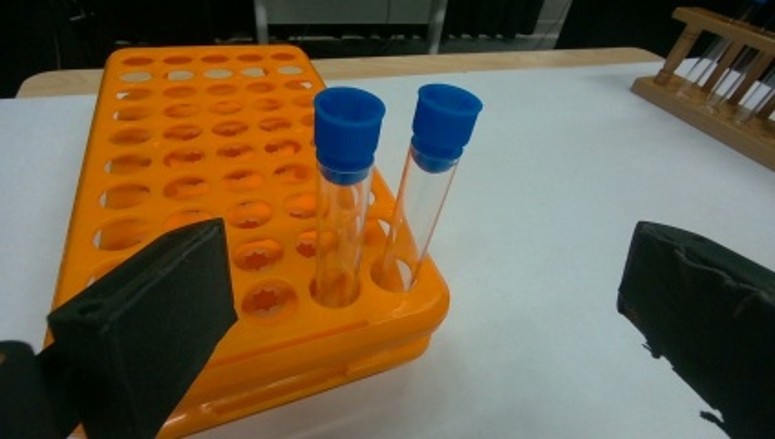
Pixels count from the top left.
(1) With respect to the wooden tube rack at 730,121, what is the relative position of the orange perforated plastic rack at 200,150 along the camera's left/right, up/down and forward/back axes?
1) left 413mm, then up 60mm, then back 182mm 2) right 413mm, then up 60mm, then back 182mm 3) left 413mm, then down 60mm, then back 182mm 4) right 413mm, then down 60mm, then back 182mm
Solution: 3
(2) To get to the blue cap at 348,108 in this view, which way must the wooden tube rack at 730,121 slide, left or right?
1) left 2) right
Solution: 1
(3) Destination is the blue cap at 348,108. Moving the wooden tube rack at 730,121 there: closer to the camera or farther from the camera?
1) farther 2) closer
Solution: 2
(4) Fingers open to 30mm. Is the blue cap at 348,108 too wide for them?
1) Yes 2) No
Solution: 2
